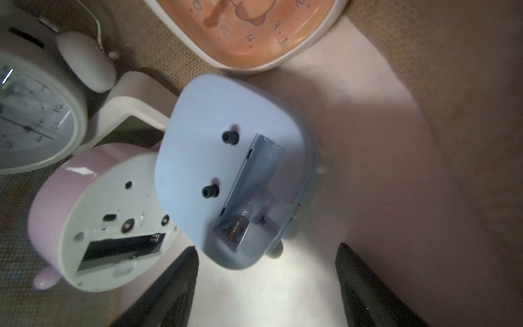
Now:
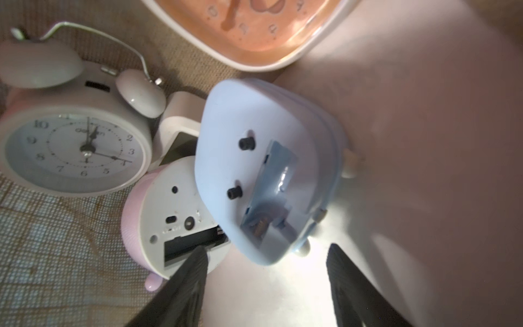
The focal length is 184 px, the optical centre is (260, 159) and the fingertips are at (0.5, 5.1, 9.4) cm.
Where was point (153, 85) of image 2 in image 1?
[105, 56]
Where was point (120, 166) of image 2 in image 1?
[33, 142]
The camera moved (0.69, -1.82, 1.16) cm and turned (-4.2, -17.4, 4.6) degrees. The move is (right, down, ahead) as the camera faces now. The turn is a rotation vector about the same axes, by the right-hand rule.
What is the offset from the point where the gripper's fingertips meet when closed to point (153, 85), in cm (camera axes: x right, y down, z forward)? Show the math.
Match in image 1: (105, 56)
Lens distortion: small, but non-square pixels can throw off triangulation
Depth ≈ 12.9 cm
Right of the camera ≈ -7.6 cm
Down from the camera ≈ -4.9 cm
Offset = (right, down, depth) − fingertips = (-7.6, -4.9, 12.9) − (0.5, 5.1, 9.4) = (-8.1, -10.0, 3.5) cm
Is that point where the fingertips would close? no
